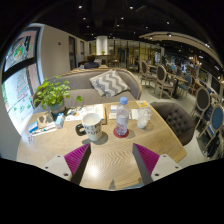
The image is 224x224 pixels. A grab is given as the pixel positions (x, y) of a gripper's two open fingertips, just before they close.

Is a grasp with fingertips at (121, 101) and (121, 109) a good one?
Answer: Yes

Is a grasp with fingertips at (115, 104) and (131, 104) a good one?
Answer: Yes

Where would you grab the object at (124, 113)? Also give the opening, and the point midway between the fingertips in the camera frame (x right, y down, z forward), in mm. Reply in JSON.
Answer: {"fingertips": [[115, 103], [130, 107]], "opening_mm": 72, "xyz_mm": [46, -27, 378]}

